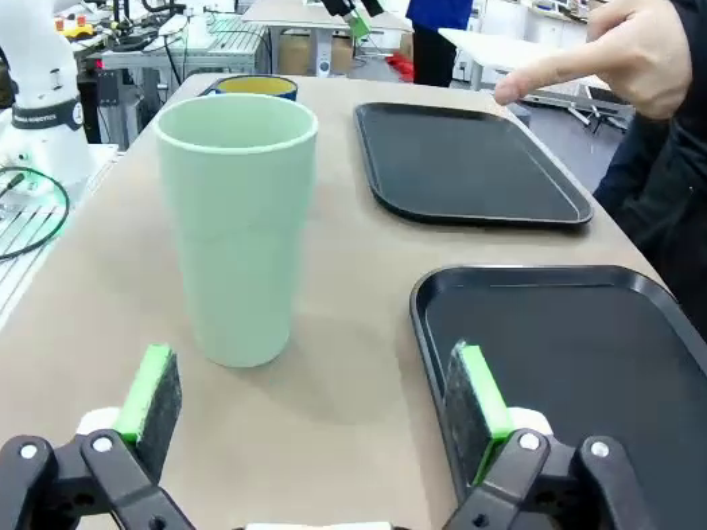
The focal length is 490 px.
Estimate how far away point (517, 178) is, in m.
0.58
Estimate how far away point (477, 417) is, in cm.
10.3
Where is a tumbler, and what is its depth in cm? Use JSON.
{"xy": [239, 228], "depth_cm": 24.2}
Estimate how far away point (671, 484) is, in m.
0.21
